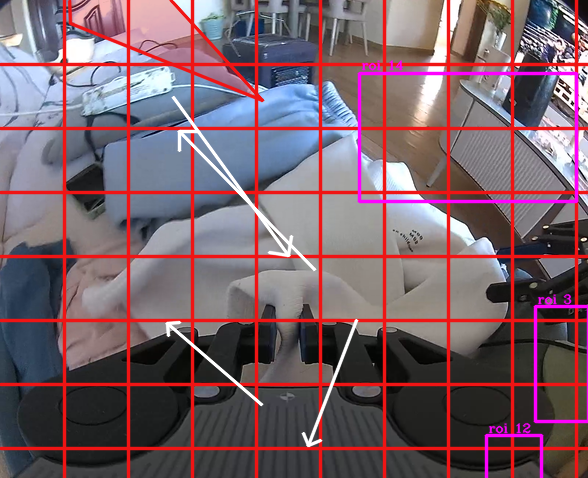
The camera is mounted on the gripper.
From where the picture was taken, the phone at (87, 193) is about 32 centimetres away.
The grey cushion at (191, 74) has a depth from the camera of 42 centimetres.
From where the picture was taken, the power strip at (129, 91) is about 36 centimetres away.
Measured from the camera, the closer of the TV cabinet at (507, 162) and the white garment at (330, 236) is the white garment.
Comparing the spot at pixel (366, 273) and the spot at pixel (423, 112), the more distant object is the spot at pixel (423, 112).
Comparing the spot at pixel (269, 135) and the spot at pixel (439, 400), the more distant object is the spot at pixel (269, 135).
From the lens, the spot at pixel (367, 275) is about 24 centimetres away.
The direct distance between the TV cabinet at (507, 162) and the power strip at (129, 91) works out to 94 centimetres.
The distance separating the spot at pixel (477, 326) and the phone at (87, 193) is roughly 51 centimetres.
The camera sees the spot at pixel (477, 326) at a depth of 20 centimetres.
